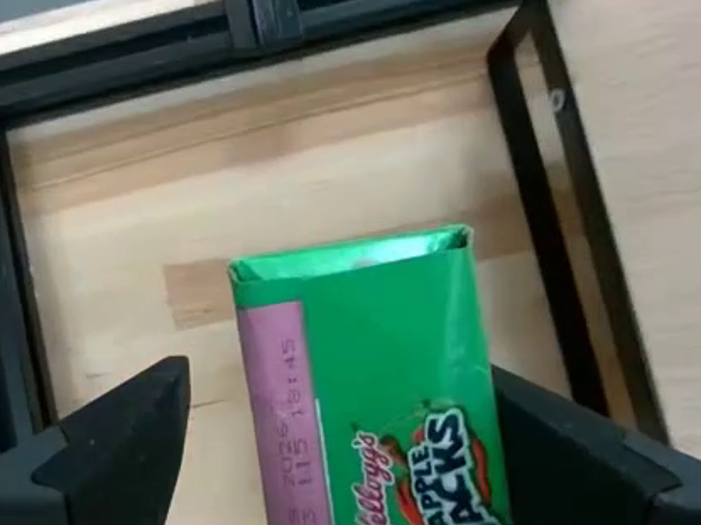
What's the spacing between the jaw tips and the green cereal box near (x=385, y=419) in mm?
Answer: 29 millimetres
